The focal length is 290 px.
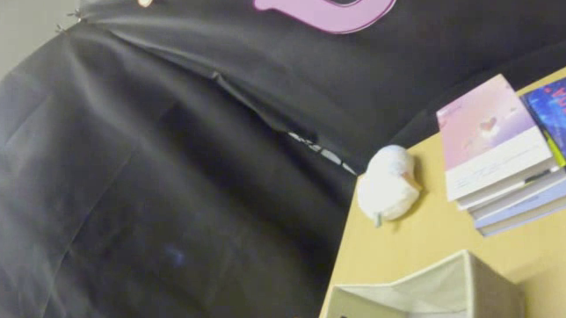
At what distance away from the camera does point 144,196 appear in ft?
1.95

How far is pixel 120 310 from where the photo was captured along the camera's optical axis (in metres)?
0.43

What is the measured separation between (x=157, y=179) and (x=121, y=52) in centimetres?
49.9

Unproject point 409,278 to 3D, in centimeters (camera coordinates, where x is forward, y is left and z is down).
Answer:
(23.3, -12.0, 12.9)

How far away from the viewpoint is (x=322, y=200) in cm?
83.9

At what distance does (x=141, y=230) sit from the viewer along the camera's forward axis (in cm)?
55.3

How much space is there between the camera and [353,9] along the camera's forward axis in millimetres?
637

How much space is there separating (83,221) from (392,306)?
0.60 meters

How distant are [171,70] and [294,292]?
0.80 m

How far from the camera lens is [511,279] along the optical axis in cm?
25.3

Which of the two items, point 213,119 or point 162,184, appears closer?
point 162,184

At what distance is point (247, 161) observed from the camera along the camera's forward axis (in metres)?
0.81

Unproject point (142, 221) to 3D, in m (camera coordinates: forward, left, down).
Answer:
(0.564, 0.310, 0.140)

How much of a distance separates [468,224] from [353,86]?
0.55 m

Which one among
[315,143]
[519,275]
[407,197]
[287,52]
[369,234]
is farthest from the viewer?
[315,143]

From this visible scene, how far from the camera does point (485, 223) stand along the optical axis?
1.052ft

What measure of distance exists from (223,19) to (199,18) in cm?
8.8

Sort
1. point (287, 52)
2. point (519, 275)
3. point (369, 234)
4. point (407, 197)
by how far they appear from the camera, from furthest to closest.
point (287, 52) → point (369, 234) → point (407, 197) → point (519, 275)

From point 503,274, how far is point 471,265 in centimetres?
18.2

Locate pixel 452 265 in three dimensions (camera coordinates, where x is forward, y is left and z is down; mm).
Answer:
(205, -149, 103)

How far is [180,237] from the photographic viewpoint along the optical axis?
1.959 ft

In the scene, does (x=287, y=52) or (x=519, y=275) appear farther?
(x=287, y=52)

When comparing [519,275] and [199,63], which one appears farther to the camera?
[199,63]
